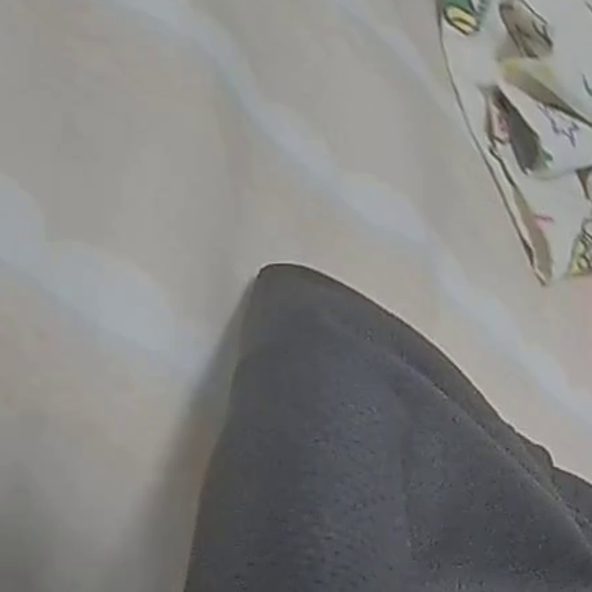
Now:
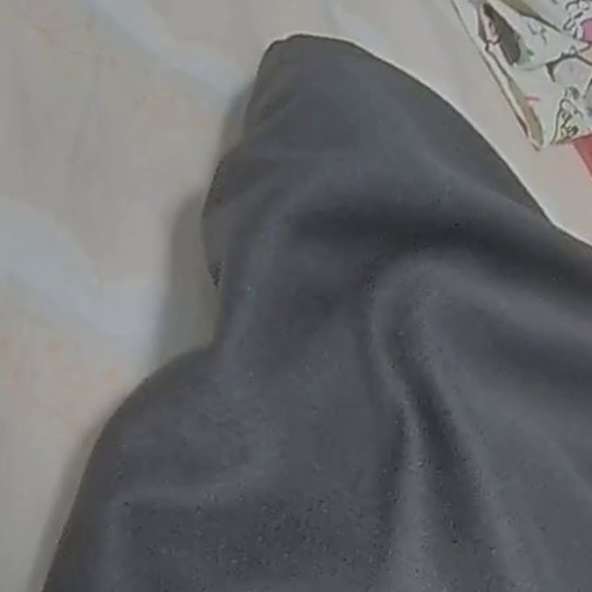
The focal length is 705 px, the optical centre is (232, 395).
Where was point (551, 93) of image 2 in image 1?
[574, 210]
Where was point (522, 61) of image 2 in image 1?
[538, 168]
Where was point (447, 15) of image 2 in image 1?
[442, 105]
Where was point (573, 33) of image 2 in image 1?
out of view
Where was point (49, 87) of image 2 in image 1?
out of view
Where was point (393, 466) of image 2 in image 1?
moved
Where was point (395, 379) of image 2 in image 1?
moved
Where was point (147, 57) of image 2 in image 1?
out of view
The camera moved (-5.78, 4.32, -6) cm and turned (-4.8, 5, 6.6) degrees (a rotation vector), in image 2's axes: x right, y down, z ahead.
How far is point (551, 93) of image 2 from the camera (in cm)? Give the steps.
Same point in image 1: (574, 210)
Lens distortion: too large to triangulate
Estimated depth ≈ 30.3 cm
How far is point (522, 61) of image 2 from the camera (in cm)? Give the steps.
Same point in image 1: (538, 168)
Lens distortion: too large to triangulate
Estimated depth ≈ 30.4 cm
